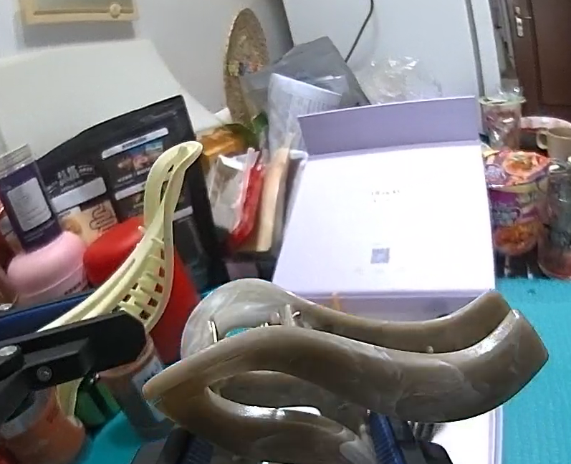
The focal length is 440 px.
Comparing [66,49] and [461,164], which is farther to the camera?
[66,49]

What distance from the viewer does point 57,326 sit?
13.9cm

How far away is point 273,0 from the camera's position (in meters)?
1.138

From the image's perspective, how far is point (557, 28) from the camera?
2.864 metres

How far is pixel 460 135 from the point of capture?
496 mm

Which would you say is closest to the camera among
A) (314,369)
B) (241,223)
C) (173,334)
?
(314,369)

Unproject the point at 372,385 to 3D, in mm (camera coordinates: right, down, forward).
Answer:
(18, 30, 83)

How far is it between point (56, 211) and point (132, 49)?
365 millimetres

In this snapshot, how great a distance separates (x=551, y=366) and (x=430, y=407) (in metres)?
0.325

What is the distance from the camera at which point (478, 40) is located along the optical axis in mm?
894

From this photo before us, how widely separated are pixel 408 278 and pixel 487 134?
1.739 feet

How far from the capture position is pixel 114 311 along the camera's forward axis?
0.484ft

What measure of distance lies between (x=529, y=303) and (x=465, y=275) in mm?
95

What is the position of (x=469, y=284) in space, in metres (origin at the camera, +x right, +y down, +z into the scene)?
(0.165, 0.044, 0.370)

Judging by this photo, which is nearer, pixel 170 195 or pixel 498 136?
pixel 170 195

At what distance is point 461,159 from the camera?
476 mm

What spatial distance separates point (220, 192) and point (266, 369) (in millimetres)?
509

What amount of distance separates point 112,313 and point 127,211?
1.318 ft

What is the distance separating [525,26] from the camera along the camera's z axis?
9.851 ft

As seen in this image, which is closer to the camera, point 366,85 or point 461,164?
point 461,164

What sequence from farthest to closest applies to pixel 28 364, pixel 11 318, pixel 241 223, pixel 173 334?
pixel 241 223, pixel 173 334, pixel 11 318, pixel 28 364

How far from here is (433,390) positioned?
85mm

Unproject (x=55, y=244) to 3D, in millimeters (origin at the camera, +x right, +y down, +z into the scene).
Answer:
(-261, 8, 454)
